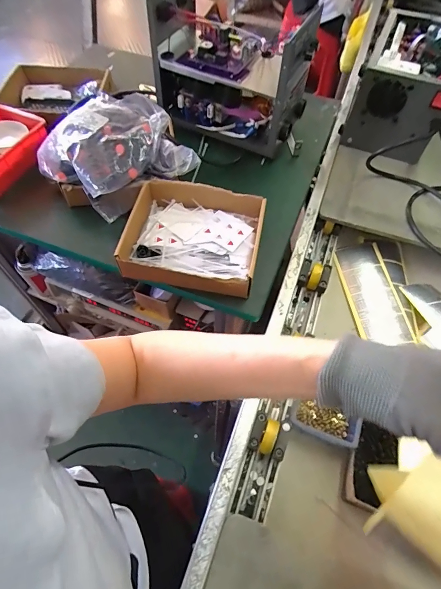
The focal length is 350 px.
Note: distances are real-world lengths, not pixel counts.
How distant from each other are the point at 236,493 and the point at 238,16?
2659 mm

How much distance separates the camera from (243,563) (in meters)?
0.375

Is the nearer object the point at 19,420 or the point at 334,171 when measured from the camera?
the point at 19,420

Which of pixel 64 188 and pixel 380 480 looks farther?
pixel 64 188

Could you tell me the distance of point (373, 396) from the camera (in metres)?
0.210

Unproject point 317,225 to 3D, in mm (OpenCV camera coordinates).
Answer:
(189, -134, 686)

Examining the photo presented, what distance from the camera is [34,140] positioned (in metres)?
0.696

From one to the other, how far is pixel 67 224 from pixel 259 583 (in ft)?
2.109

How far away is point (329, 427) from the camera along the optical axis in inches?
20.26

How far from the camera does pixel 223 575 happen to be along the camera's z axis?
0.369 metres

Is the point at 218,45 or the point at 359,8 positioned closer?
the point at 218,45

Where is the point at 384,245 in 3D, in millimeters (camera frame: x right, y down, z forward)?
(339, -101, 726)

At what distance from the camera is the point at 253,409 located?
1.526 ft

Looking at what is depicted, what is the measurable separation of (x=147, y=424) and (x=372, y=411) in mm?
1109

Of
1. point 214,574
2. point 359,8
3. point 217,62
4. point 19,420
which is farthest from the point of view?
point 359,8

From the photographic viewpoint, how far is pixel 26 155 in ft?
2.231

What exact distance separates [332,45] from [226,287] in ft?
5.838

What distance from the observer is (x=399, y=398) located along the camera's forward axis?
0.664ft

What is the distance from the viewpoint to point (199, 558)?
1.232ft

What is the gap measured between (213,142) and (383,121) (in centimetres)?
35.2

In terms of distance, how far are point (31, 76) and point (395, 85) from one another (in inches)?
31.62

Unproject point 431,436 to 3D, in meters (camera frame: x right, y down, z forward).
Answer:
(0.120, 0.081, 0.197)

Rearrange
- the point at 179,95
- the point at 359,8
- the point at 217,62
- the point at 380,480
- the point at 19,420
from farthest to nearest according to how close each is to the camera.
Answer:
the point at 359,8
the point at 179,95
the point at 217,62
the point at 380,480
the point at 19,420
